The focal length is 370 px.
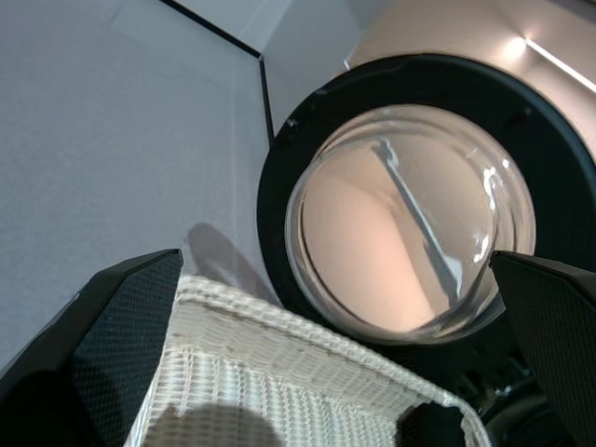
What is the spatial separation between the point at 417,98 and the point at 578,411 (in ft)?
1.28

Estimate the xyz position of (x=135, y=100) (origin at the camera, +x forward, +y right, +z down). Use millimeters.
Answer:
(1015, -455, -352)

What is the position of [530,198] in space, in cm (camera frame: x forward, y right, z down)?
(36.6, 23.3, -2.7)

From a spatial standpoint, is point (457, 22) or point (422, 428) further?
point (457, 22)

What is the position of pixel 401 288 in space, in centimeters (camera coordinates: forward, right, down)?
(45.2, 12.8, 7.7)

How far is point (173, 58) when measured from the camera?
1290 millimetres

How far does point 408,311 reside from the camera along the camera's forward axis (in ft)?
1.48

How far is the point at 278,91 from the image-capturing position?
57.63 inches

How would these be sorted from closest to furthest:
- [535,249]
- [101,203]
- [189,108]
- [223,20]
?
1. [535,249]
2. [101,203]
3. [189,108]
4. [223,20]

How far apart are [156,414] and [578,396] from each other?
25.9 cm

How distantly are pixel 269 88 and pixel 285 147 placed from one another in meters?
1.15

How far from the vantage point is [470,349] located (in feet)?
1.40

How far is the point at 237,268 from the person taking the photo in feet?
2.83

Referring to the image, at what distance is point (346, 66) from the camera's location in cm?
106.0

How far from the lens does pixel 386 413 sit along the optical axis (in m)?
0.39

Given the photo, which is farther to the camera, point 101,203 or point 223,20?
point 223,20

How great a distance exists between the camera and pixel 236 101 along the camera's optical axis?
1374 mm

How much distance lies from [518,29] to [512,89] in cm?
83.8

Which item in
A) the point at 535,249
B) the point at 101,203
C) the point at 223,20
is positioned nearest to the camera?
the point at 535,249

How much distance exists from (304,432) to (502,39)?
111.7 centimetres

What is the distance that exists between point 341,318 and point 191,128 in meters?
0.85

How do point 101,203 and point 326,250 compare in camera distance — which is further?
point 101,203

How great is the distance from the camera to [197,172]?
993 millimetres
